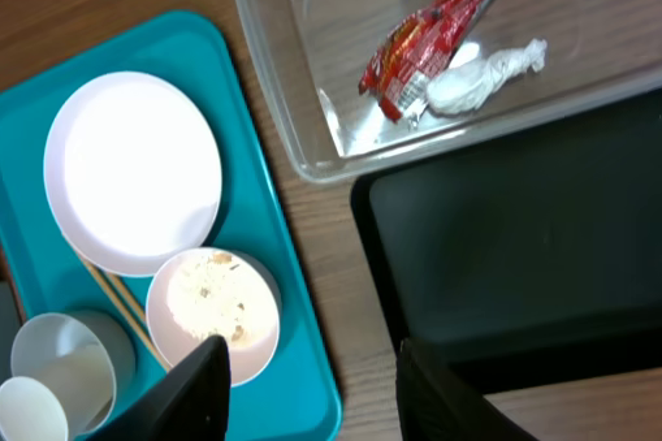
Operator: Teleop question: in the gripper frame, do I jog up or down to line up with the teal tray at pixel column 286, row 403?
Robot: down
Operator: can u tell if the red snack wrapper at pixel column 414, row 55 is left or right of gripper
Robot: right
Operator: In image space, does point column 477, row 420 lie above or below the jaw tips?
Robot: below
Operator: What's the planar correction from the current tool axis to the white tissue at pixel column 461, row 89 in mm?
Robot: 107 to the right, then 21 up
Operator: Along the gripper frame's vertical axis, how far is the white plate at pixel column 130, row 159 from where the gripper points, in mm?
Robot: 54 down
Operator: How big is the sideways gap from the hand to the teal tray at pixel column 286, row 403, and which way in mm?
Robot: 24 to the left
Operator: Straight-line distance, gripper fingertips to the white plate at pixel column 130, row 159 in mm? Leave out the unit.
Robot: 355
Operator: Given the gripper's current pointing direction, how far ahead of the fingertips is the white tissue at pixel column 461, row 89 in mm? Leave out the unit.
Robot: 242
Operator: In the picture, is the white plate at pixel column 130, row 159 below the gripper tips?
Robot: no
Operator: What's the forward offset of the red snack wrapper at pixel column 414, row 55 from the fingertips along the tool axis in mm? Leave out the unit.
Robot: 253
